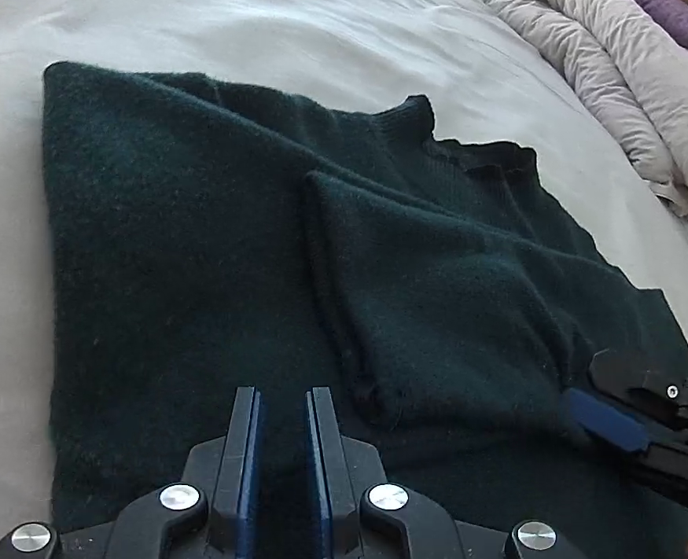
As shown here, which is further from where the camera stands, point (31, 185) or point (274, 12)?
point (274, 12)

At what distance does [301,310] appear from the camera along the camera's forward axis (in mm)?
166

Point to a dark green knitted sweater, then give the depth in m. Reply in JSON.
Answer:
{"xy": [178, 244], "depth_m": 0.142}

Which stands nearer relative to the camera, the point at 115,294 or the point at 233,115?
the point at 115,294

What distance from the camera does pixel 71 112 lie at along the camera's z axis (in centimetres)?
14.2

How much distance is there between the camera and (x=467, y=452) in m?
0.169

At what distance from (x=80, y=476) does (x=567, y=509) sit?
195 millimetres

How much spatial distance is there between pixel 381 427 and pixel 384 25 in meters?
0.452

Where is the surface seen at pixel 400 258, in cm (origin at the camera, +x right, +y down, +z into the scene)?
(2.3, -0.9, 19.7)

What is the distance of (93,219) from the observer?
0.126m

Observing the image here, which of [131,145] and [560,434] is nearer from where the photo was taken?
[131,145]

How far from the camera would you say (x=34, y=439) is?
0.329ft

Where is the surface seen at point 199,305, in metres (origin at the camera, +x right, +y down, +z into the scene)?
(-0.042, 0.008, 0.139)

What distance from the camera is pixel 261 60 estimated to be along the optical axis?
0.276 meters

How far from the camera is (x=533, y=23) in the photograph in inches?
44.40

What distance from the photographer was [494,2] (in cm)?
122.0

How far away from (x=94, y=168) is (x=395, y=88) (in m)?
0.285

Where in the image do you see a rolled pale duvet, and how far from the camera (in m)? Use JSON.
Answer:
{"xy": [634, 63], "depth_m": 0.900}

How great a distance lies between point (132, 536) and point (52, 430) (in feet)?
0.189
